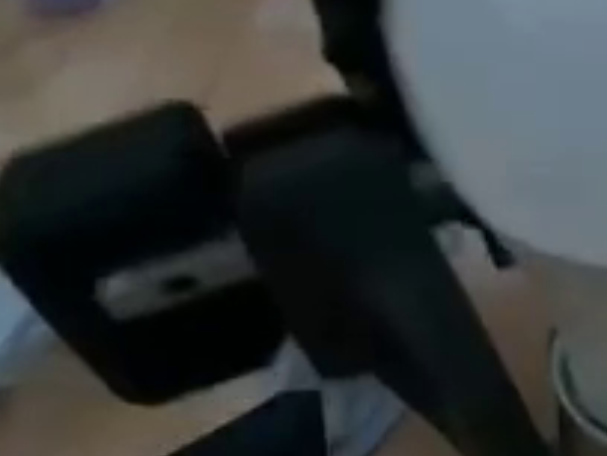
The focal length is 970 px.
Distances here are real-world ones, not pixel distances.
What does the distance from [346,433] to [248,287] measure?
57 millimetres

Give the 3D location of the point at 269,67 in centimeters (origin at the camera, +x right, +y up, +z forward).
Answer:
(-1.2, 6.6, 41.2)

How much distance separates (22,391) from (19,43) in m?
0.266

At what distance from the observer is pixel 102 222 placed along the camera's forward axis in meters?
0.170

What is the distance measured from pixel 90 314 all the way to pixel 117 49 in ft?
1.004

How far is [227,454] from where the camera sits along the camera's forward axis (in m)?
0.090

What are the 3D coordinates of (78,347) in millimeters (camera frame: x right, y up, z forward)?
(-39, -21, 183)

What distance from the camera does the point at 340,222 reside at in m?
0.150

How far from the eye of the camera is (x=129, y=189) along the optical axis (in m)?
0.170

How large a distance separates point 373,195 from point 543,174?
0.211 ft

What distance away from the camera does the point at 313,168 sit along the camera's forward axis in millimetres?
154

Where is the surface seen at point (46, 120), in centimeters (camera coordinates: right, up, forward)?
(-9.9, 4.2, 41.6)

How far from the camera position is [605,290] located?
9.2cm

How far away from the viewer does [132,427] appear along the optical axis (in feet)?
0.825

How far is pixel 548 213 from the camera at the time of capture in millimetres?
88

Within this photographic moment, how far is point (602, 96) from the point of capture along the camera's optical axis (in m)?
0.083

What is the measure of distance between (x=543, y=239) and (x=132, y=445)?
177mm

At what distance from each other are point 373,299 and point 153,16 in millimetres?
369
